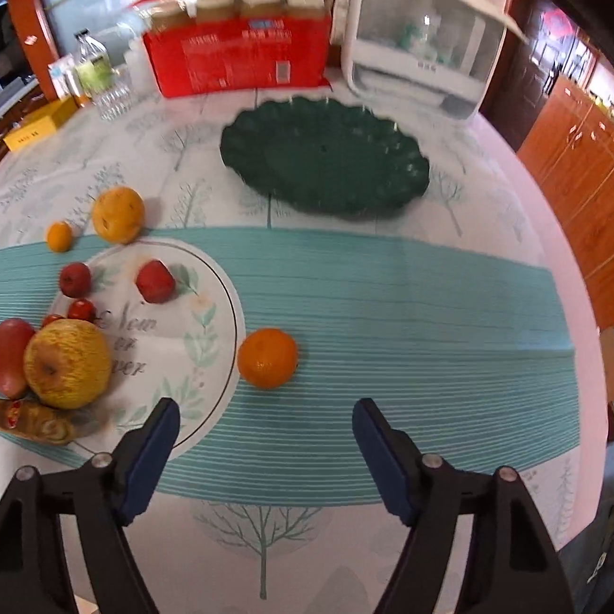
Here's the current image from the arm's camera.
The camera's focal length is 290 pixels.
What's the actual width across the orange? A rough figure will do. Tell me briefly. About 4 centimeters, judging by the image.
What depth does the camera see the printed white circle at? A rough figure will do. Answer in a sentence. The printed white circle sits about 21 centimeters away.
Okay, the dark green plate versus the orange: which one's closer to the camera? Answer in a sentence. Pretty sure it's the orange.
